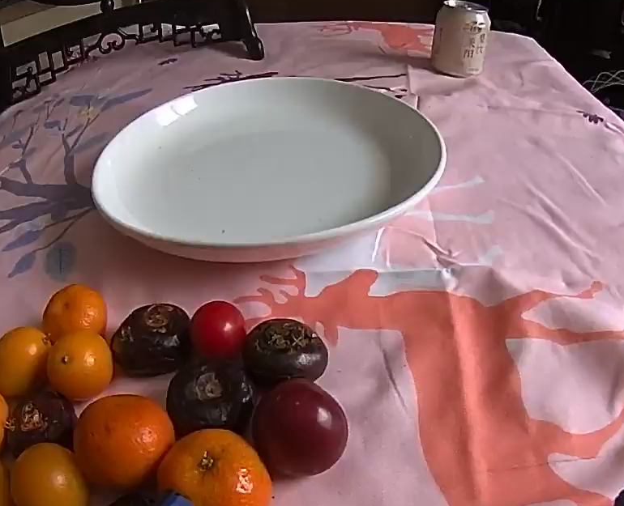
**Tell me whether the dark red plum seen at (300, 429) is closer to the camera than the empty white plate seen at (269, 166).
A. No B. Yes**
B. Yes

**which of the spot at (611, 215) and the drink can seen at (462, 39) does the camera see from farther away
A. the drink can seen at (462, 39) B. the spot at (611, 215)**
A. the drink can seen at (462, 39)

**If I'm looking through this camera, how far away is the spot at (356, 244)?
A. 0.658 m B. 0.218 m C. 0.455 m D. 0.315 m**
D. 0.315 m

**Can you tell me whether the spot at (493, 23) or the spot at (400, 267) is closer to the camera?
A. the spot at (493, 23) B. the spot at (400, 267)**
B. the spot at (400, 267)

